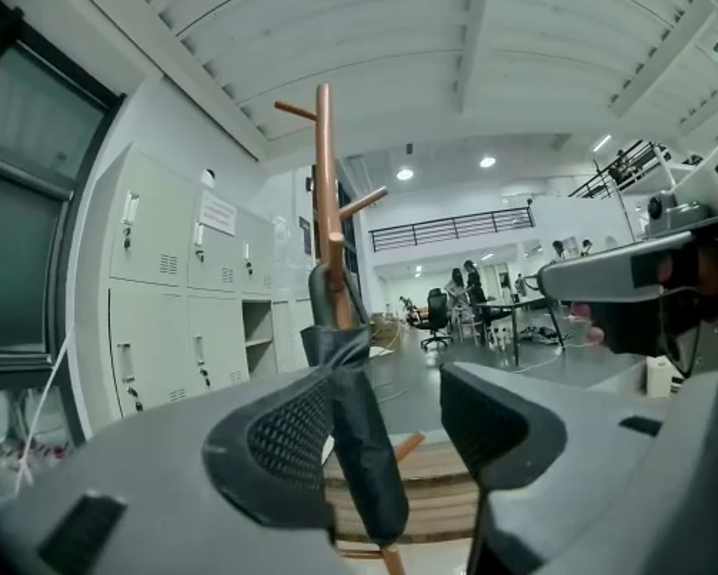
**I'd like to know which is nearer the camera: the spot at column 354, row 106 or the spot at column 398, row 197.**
spot at column 354, row 106

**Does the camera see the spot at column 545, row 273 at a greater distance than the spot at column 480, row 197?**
Nope

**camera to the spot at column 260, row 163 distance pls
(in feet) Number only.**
5.9

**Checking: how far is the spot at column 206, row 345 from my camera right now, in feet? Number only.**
2.5

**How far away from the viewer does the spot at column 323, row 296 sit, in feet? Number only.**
0.9

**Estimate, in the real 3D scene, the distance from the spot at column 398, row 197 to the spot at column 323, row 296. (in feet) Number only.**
21.0

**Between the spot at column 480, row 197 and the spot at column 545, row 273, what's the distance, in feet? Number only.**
22.9

